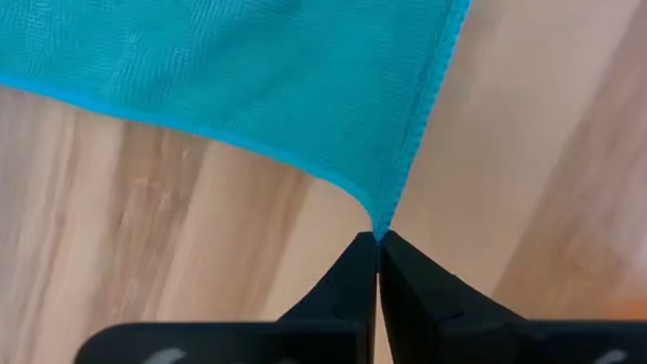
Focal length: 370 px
I need the actual distance from the spot at pixel (228, 92) to the spot at pixel (451, 6), not the on-screen one. Answer in a sentence.
The 3D distance between the spot at pixel (228, 92) and the spot at pixel (451, 6) comes to 8.6 centimetres.
Tell me the distance from the camera to the spot at pixel (347, 162). Answer in a sentence.
The range from the camera to the spot at pixel (347, 162) is 14.3 centimetres.
Between the spot at pixel (37, 341) and the spot at pixel (582, 305), which is at greater depth? Answer in a sentence.
Of the two, the spot at pixel (37, 341) and the spot at pixel (582, 305), the farther is the spot at pixel (37, 341).
Camera distance of the spot at pixel (82, 275)? Answer in a sentence.
The spot at pixel (82, 275) has a depth from the camera of 16.8 centimetres.
